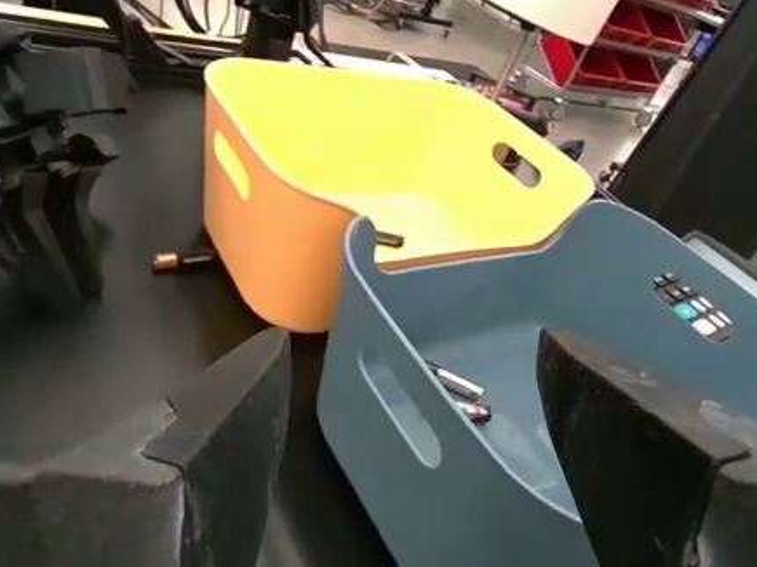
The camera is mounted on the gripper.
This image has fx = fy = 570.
Should the robot shift its gripper right or left to make more space between the gripper and the yellow bin @ (x=338, y=143)?
Answer:
right
which way does the yellow bin @ (x=338, y=143) need to move to get to the blue bin @ (x=458, y=480)? left or right?
Answer:
right
to bring the blue bin @ (x=458, y=480) to the yellow bin @ (x=338, y=143), closer to camera or farther from camera?
Answer:
farther
Taking the blue bin @ (x=458, y=480) as the starting point, is the yellow bin @ (x=338, y=143) up or down in the frame?
Answer:
up
